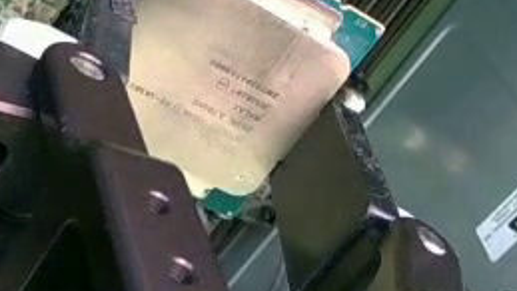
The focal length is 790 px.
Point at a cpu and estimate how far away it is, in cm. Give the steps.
Position in the image: (238, 80)
Endpoints: (136, 15), (310, 122)
Size in the image = √((310 - 136)² + (122 - 15)²) = 204 px
True size ≈ 4.1 cm
Distance = focal length × true size / size in the image = 790 × 4.1 / 204 = 15.9 cm
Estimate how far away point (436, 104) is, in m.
0.300
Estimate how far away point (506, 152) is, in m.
0.252
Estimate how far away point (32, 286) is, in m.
0.096
